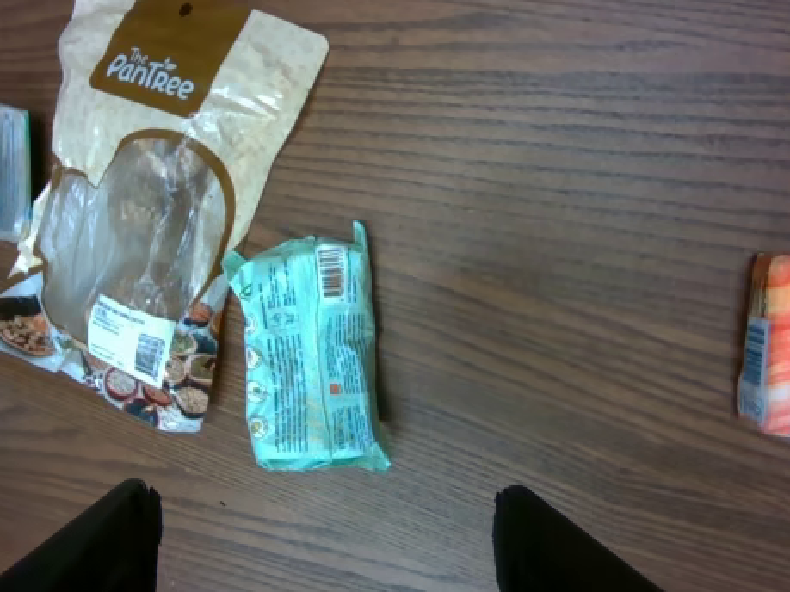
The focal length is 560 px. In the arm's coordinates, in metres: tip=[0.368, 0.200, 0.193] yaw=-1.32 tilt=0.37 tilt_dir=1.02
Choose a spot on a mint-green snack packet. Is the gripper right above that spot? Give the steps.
Mint-green snack packet: pixel (300, 286)
Where the gripper would land: (444, 313)
Offset right in the image: about -0.071 m
Offset up in the image: about 0.014 m
Image right, in the arm's axes = (cos(yaw), sin(yaw)) = (cos(-1.32), sin(-1.32)) = (0.248, -0.969)
Image up, in the arm's axes = (-sin(yaw), cos(yaw)) = (0.969, 0.248)
Move = offset right * image right + offset up * image up = -0.071 * (0.248, -0.969) + 0.014 * (0.969, 0.248) = (-0.004, 0.072) m
Target = tip + move = (0.368, 0.200) + (-0.004, 0.072) = (0.364, 0.272) m
Length of the move = sqrt((-0.004)^2 + 0.072^2) = 0.072 m
Lined up (within 0.02 m)? 0.072 >= 0.02, so no
